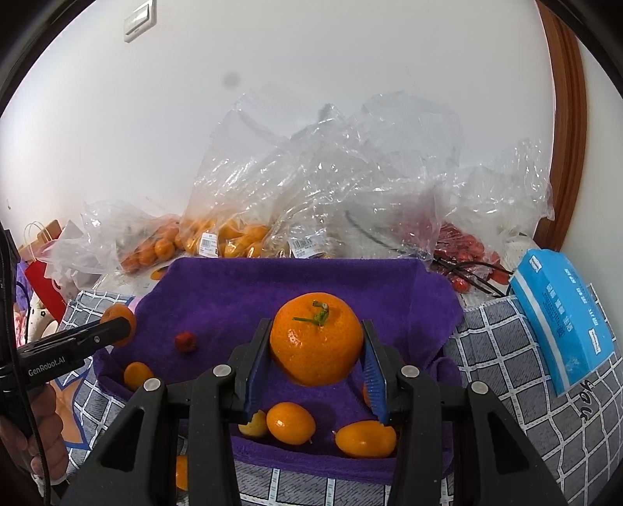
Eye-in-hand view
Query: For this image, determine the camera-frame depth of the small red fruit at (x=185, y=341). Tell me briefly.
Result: Roughly 0.213 metres from the viewpoint.
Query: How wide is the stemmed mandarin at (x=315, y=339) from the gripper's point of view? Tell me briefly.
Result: 0.040 metres, roughly.
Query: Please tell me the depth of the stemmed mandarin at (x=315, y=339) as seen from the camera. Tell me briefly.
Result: About 0.093 metres.
